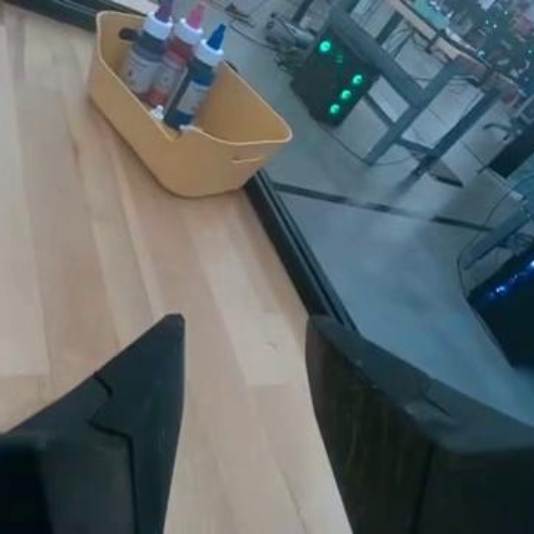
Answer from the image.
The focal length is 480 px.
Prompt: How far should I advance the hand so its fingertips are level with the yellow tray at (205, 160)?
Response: Looks like 13.6in.

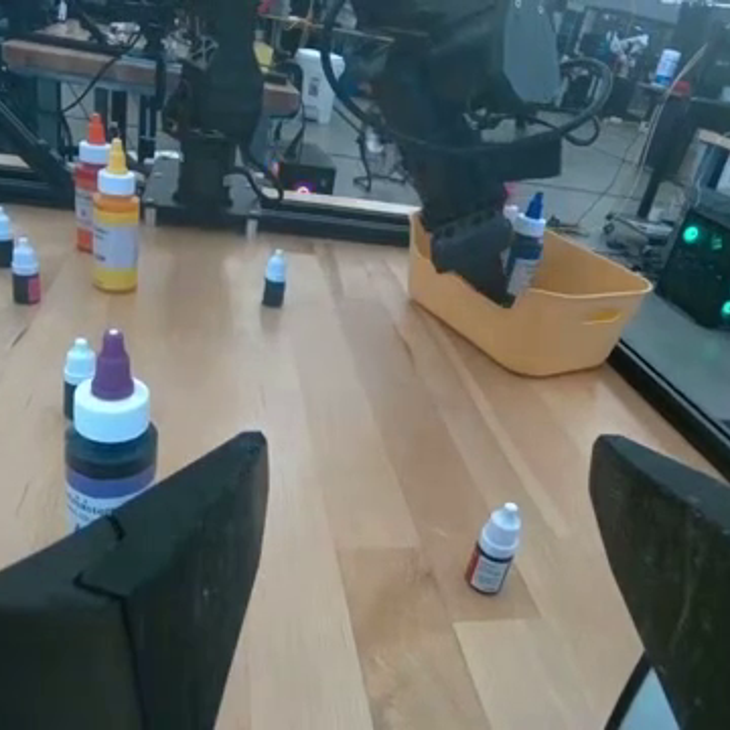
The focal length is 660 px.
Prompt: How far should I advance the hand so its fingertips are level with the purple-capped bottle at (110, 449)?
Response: Looks like 4.6in.

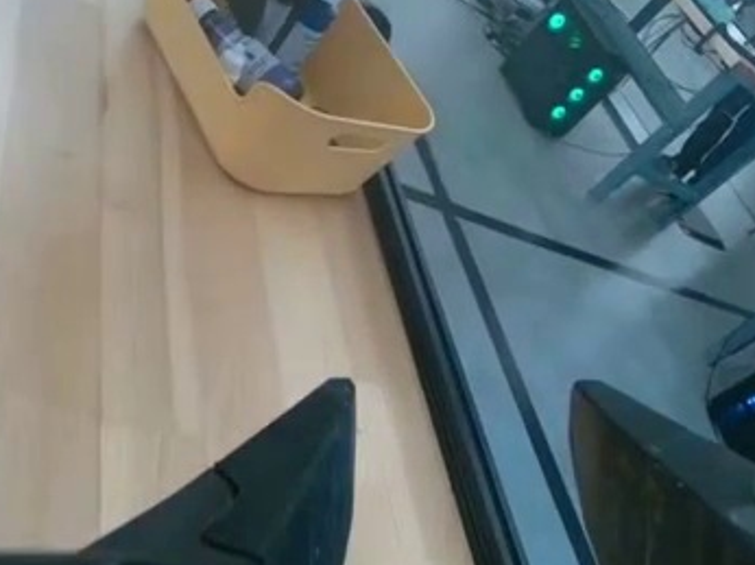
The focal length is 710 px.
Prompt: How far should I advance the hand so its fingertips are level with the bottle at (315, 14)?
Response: Looks like 16.3in.

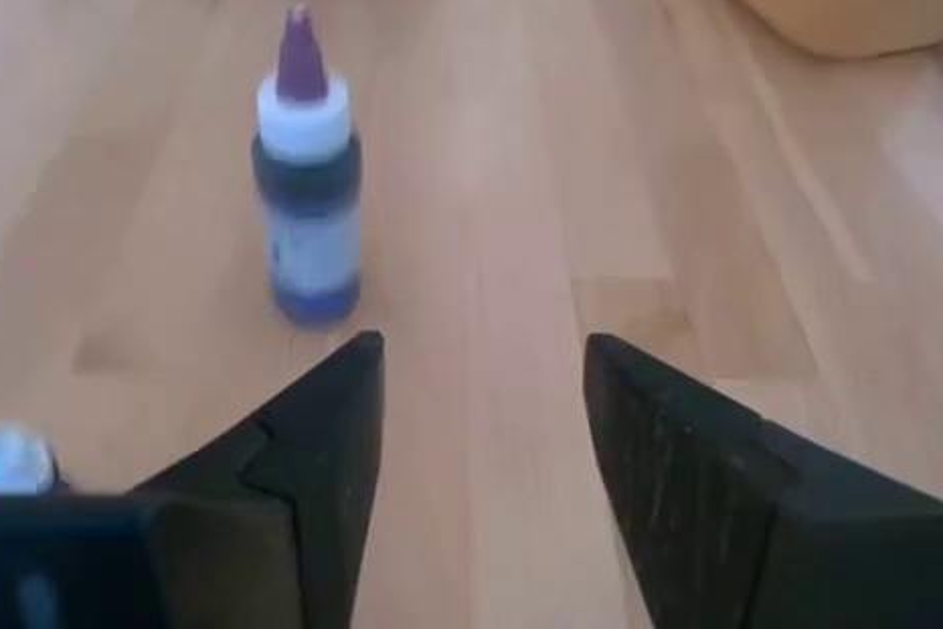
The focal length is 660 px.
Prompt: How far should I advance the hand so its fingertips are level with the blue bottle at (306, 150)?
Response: Looks like 3.6in.

